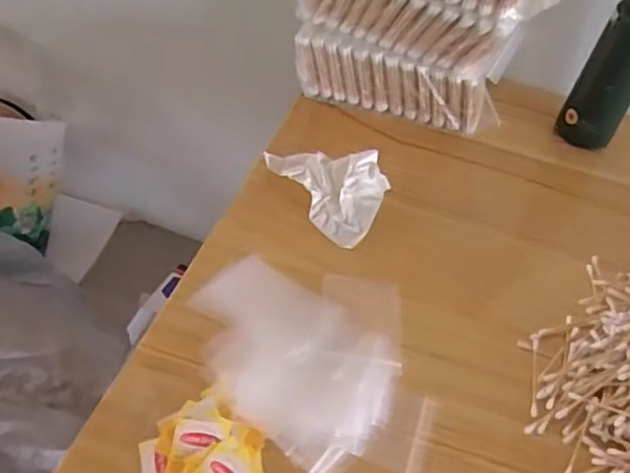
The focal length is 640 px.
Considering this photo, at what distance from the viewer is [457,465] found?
48.6 cm

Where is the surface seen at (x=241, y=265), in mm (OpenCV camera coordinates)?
(-68, 27, 596)

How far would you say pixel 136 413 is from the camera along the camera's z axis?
49.6 centimetres

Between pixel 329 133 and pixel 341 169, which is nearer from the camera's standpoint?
pixel 341 169

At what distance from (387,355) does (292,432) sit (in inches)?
4.13

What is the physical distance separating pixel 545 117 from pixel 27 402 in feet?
3.158

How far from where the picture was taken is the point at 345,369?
0.518m

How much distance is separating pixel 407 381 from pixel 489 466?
92 mm

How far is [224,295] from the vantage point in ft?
1.854

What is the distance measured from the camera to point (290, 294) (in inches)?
22.53

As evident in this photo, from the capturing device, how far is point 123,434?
48.6 centimetres

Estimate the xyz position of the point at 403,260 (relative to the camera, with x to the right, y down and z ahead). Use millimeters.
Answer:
(87, 24, 625)

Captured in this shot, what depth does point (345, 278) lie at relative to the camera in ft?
1.970

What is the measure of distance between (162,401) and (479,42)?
1.544 feet

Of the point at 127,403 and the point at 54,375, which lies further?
the point at 54,375

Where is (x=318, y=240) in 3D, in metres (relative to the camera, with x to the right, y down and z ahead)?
(0.003, 0.004, 0.635)

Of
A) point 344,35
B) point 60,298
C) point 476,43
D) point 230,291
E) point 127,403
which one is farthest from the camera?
point 60,298

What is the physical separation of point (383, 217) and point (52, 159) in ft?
3.471

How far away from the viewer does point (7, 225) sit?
1466 millimetres

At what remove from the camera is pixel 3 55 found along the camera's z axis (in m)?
1.335

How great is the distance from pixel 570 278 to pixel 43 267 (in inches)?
40.96

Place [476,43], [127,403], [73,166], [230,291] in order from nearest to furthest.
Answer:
[127,403]
[230,291]
[476,43]
[73,166]

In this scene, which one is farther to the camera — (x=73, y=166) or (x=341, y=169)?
(x=73, y=166)
